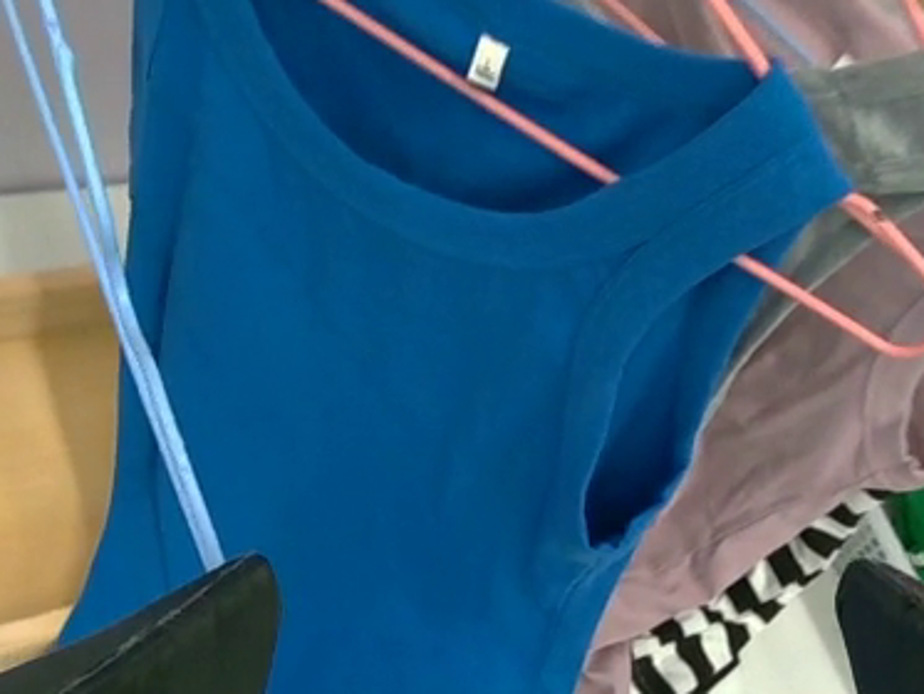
[request] Forward distance along the tool axis, fingertips to the small white tag located at (x=489, y=55) (centimeters)?
[reply] about 24.0 centimetres
[request] Determine the left-right offset of the small white tag located at (x=489, y=55) from the fingertips. Report lengths in centimeters.
[reply] left: 3.1 centimetres
[request] How far is the blue garment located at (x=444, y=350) from the end effector fingertips (centimeters)?
[reply] about 29.2 centimetres
